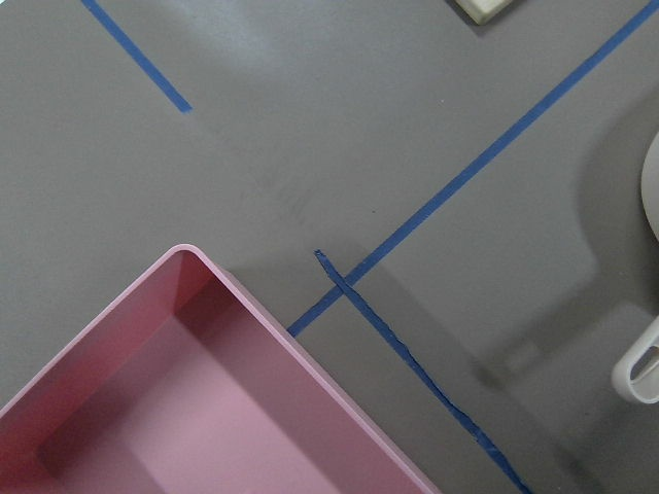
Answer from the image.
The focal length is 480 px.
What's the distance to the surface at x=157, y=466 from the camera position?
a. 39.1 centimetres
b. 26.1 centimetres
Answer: a
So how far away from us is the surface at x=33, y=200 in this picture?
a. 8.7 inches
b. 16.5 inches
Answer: b
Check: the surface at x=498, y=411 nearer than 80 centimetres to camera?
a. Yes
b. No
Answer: a
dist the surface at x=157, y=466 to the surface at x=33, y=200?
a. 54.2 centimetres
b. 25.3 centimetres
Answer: b
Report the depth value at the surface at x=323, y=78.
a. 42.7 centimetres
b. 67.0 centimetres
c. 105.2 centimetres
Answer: a
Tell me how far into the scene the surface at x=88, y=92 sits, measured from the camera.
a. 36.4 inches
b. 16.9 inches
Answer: b
